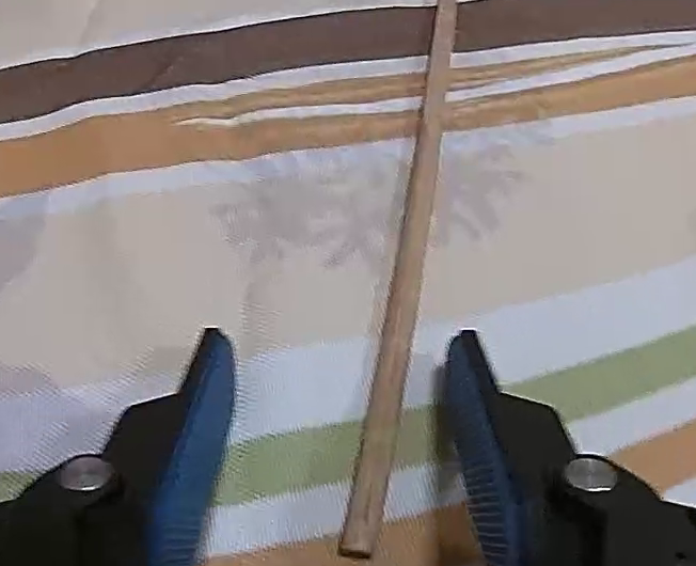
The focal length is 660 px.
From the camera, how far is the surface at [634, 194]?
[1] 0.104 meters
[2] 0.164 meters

[2]

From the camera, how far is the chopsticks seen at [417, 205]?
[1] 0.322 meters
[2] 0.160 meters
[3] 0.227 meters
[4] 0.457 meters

[2]

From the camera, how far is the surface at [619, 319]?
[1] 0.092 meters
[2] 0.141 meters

[2]

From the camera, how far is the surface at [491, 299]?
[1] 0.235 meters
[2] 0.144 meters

[2]

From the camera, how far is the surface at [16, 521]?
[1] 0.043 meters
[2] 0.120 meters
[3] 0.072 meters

[3]

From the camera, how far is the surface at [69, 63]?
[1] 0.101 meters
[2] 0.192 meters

[2]

